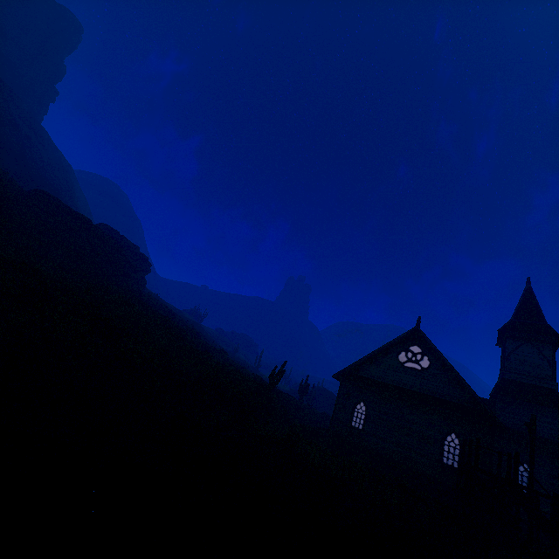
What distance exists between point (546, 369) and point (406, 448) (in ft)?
44.0

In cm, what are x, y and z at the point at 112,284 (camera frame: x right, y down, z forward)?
(-1637, 47, 2736)

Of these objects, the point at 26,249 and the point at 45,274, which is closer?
the point at 45,274

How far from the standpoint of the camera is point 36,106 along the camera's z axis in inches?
2101

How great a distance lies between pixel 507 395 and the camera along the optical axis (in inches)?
859

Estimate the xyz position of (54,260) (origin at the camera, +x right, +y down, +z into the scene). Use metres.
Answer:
(-18.57, -1.55, 23.08)

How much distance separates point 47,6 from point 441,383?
9033 centimetres

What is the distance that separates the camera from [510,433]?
20531 mm

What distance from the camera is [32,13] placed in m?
53.2

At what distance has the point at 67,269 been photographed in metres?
23.6

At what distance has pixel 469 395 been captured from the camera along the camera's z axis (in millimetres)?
18344

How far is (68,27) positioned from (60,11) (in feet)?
8.94

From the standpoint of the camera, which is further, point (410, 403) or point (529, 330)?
point (529, 330)

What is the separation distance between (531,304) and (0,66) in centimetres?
8478

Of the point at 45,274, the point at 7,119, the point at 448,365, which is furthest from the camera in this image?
the point at 7,119

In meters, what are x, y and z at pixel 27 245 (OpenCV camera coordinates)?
(-19.19, -2.56, 21.28)

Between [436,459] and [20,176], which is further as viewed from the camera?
[20,176]

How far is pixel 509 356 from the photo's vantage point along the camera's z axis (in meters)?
23.3

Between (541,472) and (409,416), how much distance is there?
31.5 feet

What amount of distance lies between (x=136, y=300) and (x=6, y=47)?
58.9 m

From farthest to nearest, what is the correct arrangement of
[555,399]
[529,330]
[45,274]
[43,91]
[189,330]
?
1. [43,91]
2. [189,330]
3. [529,330]
4. [555,399]
5. [45,274]

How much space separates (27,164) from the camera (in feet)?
139

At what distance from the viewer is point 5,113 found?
4203 centimetres
